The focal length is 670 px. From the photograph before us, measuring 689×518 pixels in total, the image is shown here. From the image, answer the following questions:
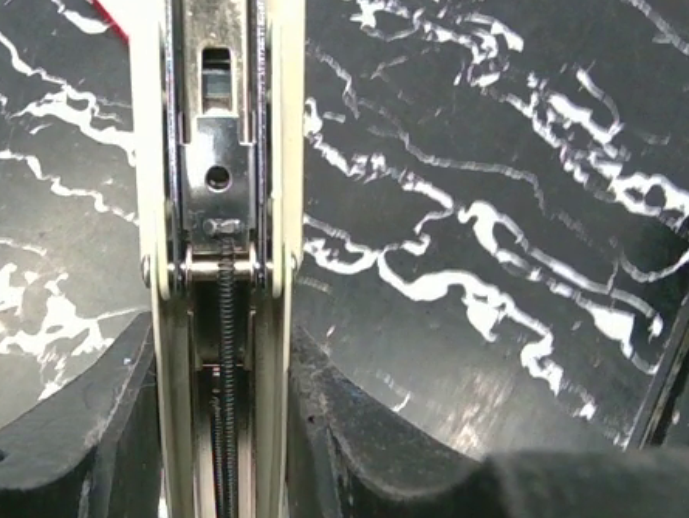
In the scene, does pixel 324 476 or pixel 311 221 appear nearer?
pixel 324 476

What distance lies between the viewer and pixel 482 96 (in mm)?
378

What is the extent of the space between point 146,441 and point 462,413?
23.2cm

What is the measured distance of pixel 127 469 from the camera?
0.079 metres

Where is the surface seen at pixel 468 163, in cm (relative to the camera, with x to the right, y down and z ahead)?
(6.2, -4.9, 36.0)

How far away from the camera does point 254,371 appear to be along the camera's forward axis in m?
0.130

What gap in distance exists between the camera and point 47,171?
316 millimetres

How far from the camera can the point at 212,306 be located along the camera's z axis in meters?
0.124

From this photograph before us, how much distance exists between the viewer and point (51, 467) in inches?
2.62

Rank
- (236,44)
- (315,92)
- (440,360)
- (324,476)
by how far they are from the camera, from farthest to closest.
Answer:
(315,92), (440,360), (236,44), (324,476)

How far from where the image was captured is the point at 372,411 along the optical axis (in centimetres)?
9.7

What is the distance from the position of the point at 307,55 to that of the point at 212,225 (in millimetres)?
276

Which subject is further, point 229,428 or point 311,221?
point 311,221

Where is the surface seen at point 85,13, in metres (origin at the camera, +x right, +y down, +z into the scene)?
(-0.145, -0.139, 0.357)

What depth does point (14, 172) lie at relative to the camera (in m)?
0.313

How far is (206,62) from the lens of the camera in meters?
0.110

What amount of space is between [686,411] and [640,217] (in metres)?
0.097

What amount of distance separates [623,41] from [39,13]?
1.094 feet

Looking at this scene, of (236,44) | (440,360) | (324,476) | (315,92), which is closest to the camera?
(324,476)

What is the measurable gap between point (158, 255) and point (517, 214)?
0.266 metres

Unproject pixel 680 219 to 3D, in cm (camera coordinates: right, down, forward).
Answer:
(16.7, -2.0, 36.8)

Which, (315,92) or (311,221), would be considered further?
(315,92)

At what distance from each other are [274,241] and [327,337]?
195 millimetres
